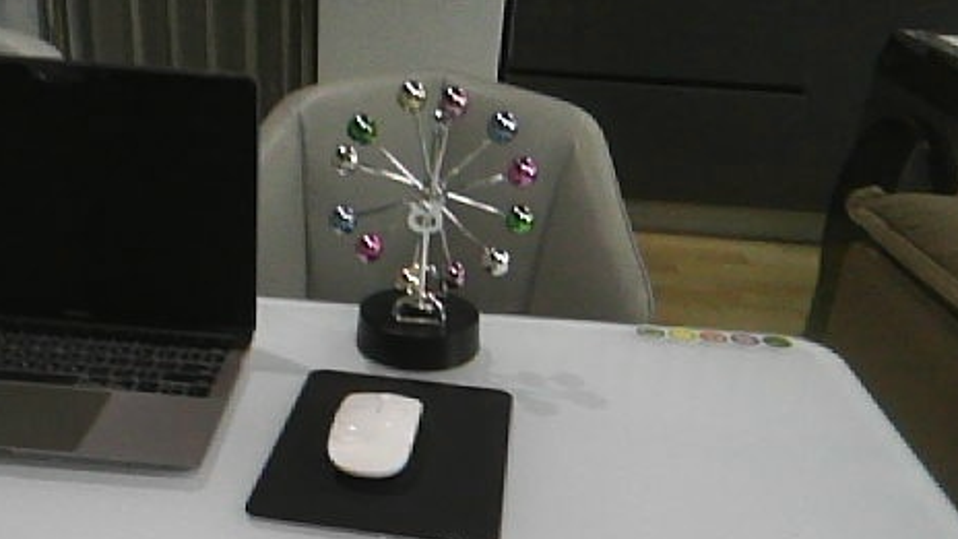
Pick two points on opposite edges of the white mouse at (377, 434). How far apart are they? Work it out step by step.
True size ≈ 5.7 cm
Opposite edges: (333, 424), (411, 443)
Apparent size = √((411 - 333)² + (443 - 424)²) = 80 px
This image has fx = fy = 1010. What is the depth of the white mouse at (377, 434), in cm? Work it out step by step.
Distance from the camera = focal length · true size / apparent size = 1010 · 5.7 / 80 = 72.0 cm
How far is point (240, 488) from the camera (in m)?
0.677
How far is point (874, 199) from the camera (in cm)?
163.9
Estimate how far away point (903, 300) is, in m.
1.491
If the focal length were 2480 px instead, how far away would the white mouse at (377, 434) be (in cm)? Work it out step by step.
Distance from the camera = focal length · true size / apparent size = 2480 · 5.7 / 80 = 176.7 cm
